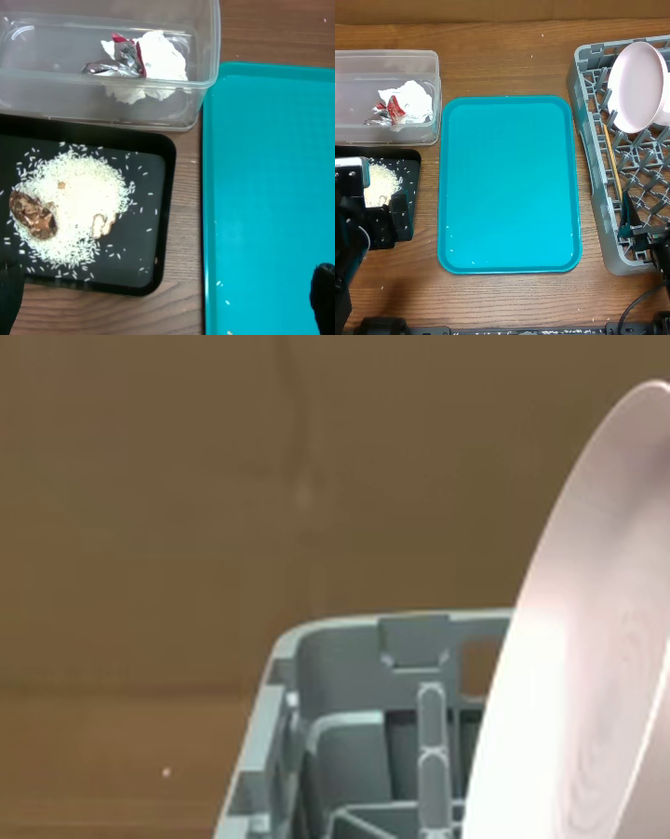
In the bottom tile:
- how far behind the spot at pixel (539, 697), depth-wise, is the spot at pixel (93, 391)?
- It's 0.217 metres deeper.
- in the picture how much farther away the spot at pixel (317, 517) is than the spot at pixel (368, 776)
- Around 0.139 metres, I think.
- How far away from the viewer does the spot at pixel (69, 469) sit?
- Depth: 0.621 metres.
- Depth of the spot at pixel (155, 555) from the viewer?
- It's about 0.627 metres away.
